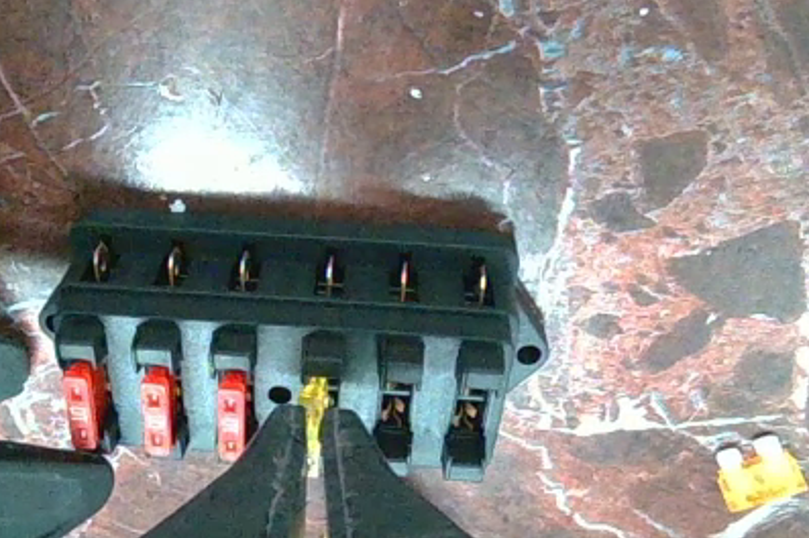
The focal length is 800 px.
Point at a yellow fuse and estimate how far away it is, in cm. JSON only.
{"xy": [761, 479], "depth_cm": 19.6}
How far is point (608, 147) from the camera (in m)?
0.155
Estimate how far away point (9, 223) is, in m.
0.174
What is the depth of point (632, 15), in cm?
14.0
